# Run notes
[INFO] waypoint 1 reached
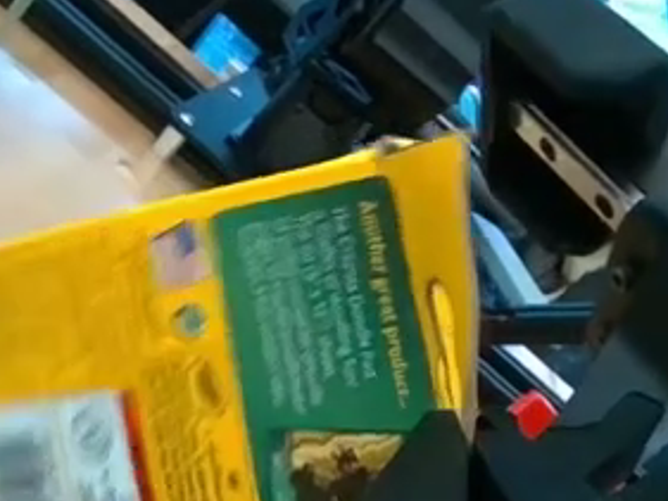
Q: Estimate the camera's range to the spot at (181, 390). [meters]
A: About 0.123 meters.
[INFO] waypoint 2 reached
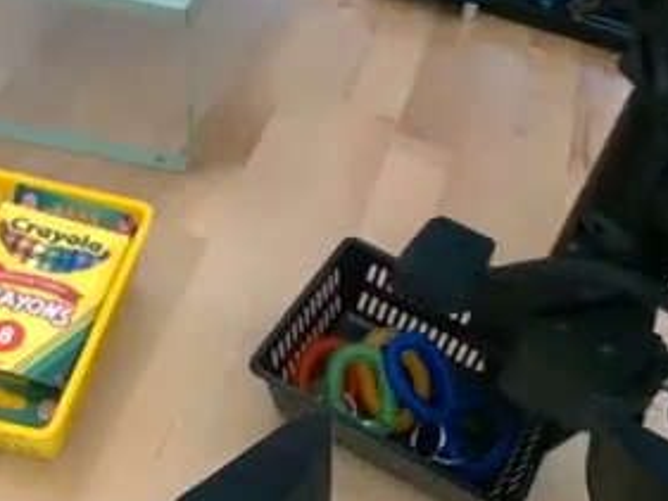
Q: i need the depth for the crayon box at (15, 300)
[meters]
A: About 0.397 meters.
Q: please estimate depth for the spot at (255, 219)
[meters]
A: About 0.528 meters.
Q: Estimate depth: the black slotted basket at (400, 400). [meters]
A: About 0.411 meters.
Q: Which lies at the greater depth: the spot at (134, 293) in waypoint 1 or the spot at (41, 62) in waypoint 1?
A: The spot at (41, 62) in waypoint 1.
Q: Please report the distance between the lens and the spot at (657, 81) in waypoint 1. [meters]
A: About 0.140 meters.
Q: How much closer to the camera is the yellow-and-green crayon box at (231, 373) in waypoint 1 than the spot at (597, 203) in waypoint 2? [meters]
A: 0.188 meters.
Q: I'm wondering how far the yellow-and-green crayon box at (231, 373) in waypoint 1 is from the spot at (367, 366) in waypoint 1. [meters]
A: About 0.022 meters.
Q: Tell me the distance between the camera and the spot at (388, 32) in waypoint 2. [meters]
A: About 0.706 meters.
